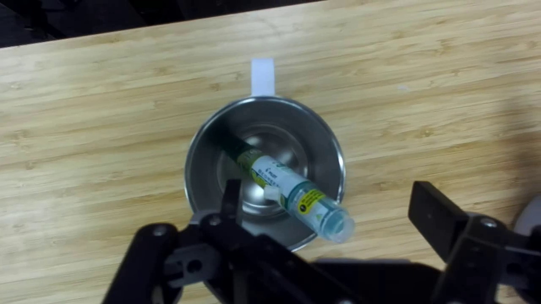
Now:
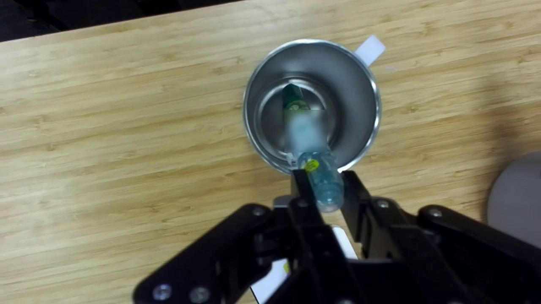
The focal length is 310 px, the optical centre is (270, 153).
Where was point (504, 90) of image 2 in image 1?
[528, 114]
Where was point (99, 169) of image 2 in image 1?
[82, 190]
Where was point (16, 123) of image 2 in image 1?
out of view
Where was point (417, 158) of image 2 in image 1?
hidden
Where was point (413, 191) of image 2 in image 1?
hidden
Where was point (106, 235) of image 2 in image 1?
[86, 264]
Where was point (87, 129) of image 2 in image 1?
[71, 147]
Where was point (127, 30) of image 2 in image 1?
[118, 41]
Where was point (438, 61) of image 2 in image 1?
[455, 81]
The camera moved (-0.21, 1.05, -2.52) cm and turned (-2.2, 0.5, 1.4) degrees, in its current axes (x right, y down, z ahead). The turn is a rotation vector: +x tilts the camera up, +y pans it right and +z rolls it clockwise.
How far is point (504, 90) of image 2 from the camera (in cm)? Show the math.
Match in image 1: (528, 114)
Lens distortion: small
With the camera's turn undone = (528, 114) rotated by (2.2, -0.5, -1.4) degrees = (524, 96)
Shift in x = 524 - 504 = 20 px
Pixels from centre = 524 - 270 = 254 px
Depth = (focal length · move right - pixels from centre · move ahead) / shift = (310 · (-0.21) - 254 · (-2.52)) / 20 = (-65.1 - (-640.08)) / 20 = 574.98 / 20 = 28.7 cm
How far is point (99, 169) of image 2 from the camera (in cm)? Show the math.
Match in image 1: (82, 190)
Lens distortion: small
With the camera's turn undone = (82, 190) rotated by (2.2, -0.5, -1.4) degrees = (80, 183)
Shift in x = 80 - 99 = -19 px
Pixels from centre = 80 - 270 = -190 px
Depth = (focal length · move right - pixels from centre · move ahead) / shift = (310 · (-0.21) - (-190) · (-2.52)) / (-19) = (-65.1 - 478.8) / (-19) = -543.9 / (-19) = 28.6 cm
